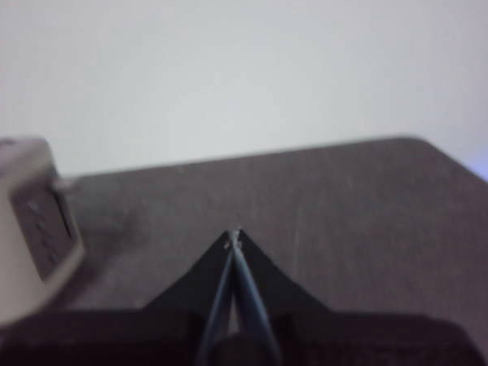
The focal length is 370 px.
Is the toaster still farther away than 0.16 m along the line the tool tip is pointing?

yes

